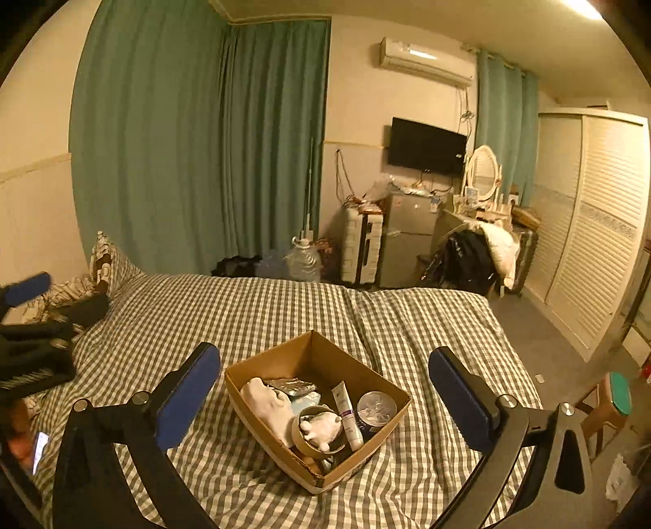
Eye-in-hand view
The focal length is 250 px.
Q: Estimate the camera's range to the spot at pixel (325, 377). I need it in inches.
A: about 17.7 inches
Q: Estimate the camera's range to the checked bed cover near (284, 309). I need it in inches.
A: about 25.0 inches
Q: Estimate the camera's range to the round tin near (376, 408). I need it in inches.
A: about 13.0 inches
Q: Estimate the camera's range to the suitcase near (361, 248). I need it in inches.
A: about 75.1 inches
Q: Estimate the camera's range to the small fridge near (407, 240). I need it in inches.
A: about 75.1 inches
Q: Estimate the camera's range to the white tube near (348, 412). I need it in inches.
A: about 13.1 inches
